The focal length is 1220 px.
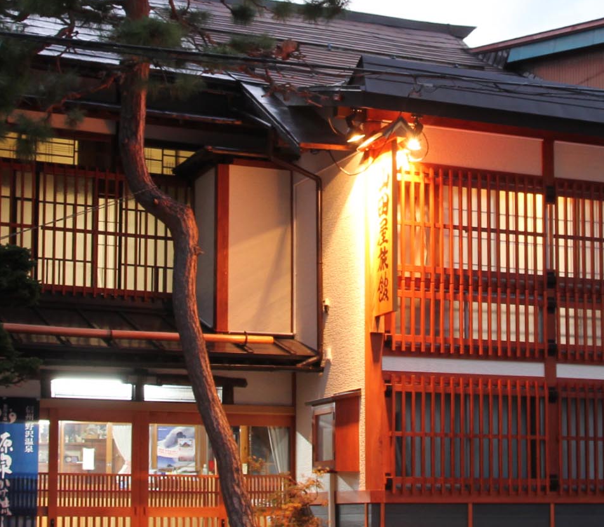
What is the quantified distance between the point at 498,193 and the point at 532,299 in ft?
5.17

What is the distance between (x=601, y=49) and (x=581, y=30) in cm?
52

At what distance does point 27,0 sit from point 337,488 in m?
7.87

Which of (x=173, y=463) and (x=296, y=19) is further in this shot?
(x=296, y=19)

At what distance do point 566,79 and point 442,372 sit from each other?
7708 millimetres

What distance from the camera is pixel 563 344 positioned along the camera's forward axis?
17376 millimetres

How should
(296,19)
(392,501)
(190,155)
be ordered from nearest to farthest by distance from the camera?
(392,501), (190,155), (296,19)

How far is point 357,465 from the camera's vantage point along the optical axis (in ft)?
53.8

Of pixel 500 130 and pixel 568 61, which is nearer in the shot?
pixel 500 130

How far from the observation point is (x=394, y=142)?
1629cm

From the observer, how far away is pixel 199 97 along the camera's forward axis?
18723 mm

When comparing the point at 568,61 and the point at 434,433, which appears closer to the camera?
the point at 434,433

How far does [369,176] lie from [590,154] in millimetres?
3595

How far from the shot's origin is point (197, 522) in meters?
17.2

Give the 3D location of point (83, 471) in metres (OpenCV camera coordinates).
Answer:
(-3.00, 2.86, 16.73)

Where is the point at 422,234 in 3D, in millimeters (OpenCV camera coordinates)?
(1656, -392, 16744)

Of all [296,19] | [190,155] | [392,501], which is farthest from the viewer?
[296,19]

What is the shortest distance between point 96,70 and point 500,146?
19.4 ft

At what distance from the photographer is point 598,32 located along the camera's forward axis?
20.8 m

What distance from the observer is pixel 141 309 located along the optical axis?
17847 millimetres

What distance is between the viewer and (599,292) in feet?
57.9

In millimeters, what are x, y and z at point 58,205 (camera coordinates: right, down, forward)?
(-3544, -851, 17764)

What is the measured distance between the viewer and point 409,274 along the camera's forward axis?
651 inches
